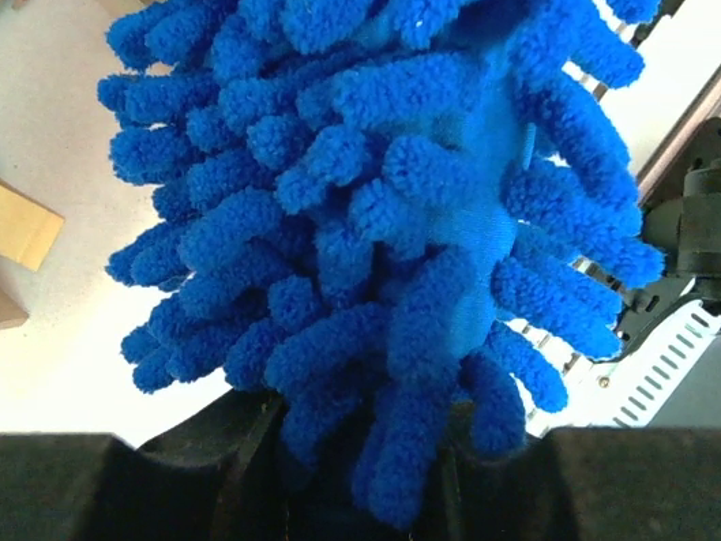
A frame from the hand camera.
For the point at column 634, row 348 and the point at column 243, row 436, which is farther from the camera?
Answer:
point at column 634, row 348
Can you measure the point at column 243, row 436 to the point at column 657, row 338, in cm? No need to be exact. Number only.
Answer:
46
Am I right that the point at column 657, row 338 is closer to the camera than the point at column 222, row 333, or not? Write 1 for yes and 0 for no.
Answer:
0
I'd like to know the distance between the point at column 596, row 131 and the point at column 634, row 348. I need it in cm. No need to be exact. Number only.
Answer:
42
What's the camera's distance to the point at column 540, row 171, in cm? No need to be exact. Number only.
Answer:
8
